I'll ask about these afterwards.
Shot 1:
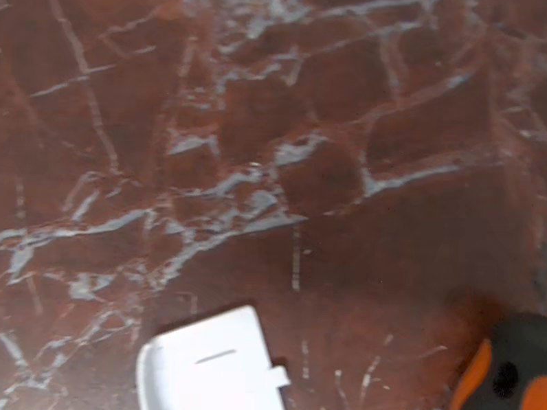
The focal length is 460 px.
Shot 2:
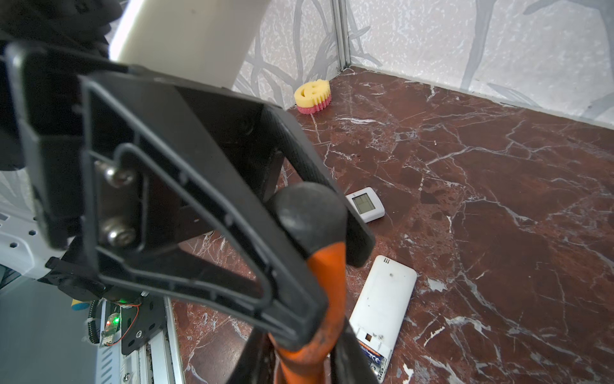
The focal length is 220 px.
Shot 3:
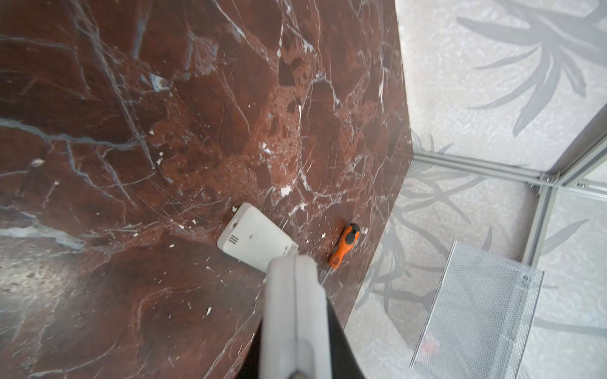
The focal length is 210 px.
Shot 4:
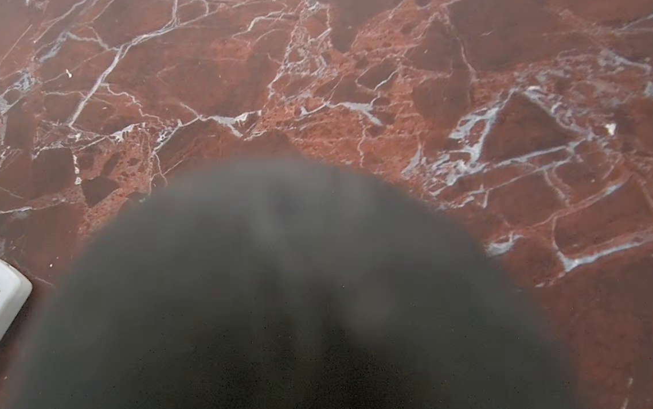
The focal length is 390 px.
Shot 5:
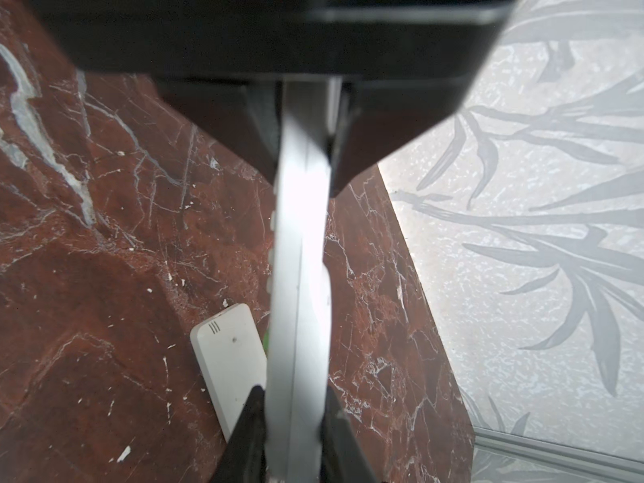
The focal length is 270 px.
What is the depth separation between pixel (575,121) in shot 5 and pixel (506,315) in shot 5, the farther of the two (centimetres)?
roughly 15 centimeters

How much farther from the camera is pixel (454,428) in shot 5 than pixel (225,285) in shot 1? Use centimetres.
44 centimeters

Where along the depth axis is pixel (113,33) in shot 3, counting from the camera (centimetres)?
roughly 13 centimeters

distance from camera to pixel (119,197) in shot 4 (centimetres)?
roughly 25 centimeters

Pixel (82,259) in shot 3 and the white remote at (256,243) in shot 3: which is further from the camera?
the white remote at (256,243) in shot 3

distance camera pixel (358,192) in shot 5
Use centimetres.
roughly 47 centimeters

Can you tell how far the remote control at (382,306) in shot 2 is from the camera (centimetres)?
roughly 27 centimeters

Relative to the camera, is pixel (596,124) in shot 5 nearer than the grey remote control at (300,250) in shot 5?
no

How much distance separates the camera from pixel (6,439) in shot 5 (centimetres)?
roughly 12 centimeters

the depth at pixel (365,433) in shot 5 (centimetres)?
roughly 36 centimeters

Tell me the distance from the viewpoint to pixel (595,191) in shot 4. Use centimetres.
roughly 23 centimeters

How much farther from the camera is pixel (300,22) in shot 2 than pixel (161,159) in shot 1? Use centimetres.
47 centimeters

